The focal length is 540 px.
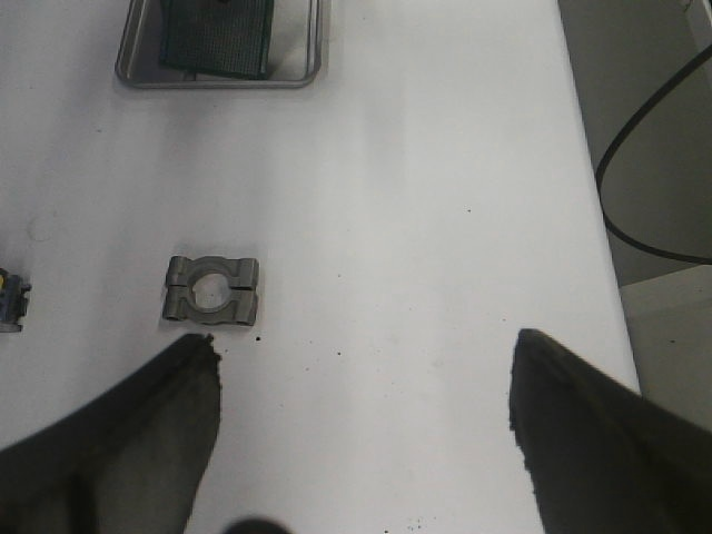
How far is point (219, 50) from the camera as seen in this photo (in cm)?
40.3

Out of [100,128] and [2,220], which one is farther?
[100,128]

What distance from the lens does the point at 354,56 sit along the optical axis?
40.3 cm

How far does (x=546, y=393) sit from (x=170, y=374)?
0.065 meters

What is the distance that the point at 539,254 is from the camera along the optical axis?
0.335 meters

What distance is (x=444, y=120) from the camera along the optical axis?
1.237 ft

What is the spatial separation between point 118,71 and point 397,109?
199 millimetres

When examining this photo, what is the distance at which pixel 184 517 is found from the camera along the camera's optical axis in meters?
0.096

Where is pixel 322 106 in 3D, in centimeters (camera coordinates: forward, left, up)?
(38.5, 2.5, 9.6)

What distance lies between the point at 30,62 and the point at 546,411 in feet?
1.461

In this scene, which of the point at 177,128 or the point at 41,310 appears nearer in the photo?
the point at 41,310

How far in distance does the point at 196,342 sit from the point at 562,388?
0.067 m

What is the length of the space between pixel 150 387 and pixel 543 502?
0.071 m

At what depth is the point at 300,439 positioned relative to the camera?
296 millimetres

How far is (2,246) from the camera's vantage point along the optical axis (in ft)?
1.136

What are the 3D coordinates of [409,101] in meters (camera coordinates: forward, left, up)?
(0.385, -0.037, 0.099)

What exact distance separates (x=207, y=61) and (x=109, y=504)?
0.374 meters

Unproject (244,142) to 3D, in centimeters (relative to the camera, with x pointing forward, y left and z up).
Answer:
(37.4, 7.7, 6.8)

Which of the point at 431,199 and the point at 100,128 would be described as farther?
the point at 100,128

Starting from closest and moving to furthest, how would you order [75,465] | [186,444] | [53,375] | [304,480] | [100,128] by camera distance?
[75,465] → [186,444] → [304,480] → [53,375] → [100,128]

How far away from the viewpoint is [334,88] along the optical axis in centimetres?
39.1

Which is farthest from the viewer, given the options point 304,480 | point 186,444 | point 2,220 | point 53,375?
point 2,220

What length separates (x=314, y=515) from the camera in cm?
28.1
